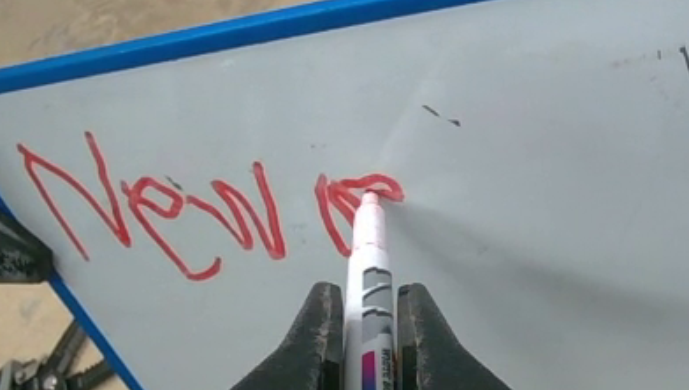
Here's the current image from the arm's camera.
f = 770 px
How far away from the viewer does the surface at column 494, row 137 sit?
181 millimeters
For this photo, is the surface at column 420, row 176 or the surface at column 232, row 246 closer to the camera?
the surface at column 420, row 176
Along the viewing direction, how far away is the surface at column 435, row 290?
218 millimeters
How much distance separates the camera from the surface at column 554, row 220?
191 millimeters
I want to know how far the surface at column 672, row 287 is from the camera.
193 millimeters
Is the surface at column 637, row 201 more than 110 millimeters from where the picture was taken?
yes
